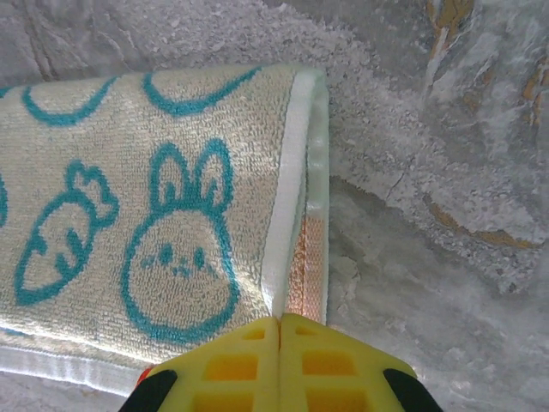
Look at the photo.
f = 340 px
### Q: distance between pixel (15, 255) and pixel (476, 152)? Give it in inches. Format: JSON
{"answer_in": 7.1}

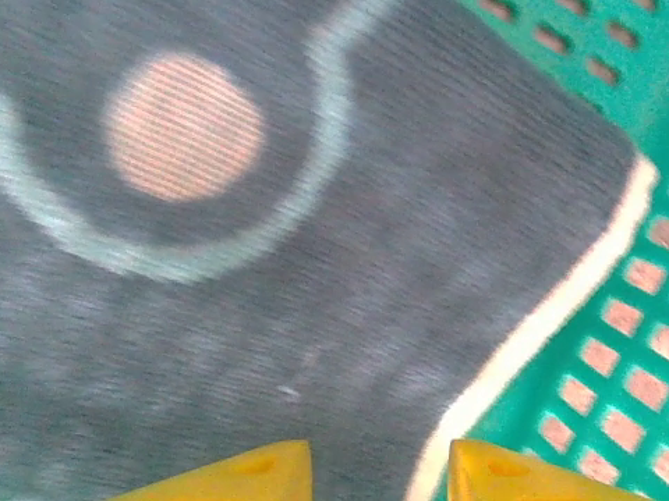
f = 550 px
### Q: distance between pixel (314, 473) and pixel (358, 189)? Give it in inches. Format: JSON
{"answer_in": 2.5}

